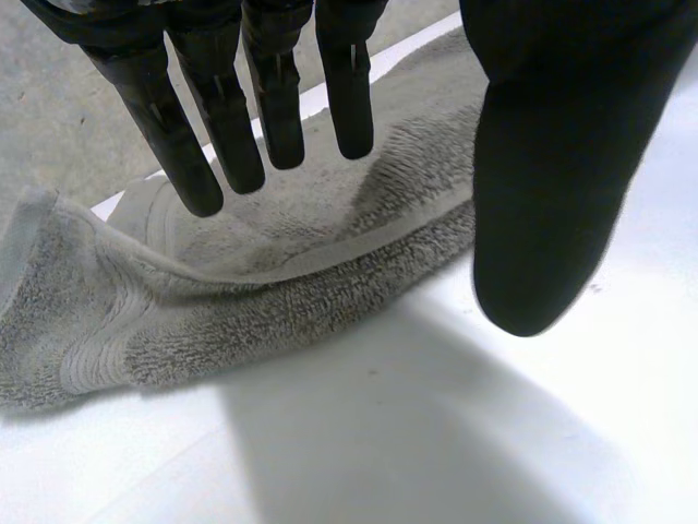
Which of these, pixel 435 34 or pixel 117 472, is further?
pixel 435 34

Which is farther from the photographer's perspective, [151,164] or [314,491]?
[151,164]

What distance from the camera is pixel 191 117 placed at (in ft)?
2.011

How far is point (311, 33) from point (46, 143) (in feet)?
1.322

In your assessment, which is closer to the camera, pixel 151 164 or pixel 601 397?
pixel 601 397

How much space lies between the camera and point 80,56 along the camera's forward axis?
53.3 centimetres

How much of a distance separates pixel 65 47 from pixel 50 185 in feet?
0.568

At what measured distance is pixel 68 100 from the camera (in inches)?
21.33

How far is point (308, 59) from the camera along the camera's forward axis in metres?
0.669

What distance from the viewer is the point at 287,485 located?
210 mm

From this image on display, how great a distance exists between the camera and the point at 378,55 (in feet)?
2.307

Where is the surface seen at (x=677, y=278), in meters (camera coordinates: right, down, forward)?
(0.184, 0.007, 0.238)

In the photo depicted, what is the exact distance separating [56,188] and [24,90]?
0.397 ft

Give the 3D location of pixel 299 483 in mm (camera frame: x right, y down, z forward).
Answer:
(-25, 107, 209)

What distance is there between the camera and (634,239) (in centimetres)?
26.4

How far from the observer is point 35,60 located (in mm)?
514

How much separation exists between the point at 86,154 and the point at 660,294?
64.5 centimetres
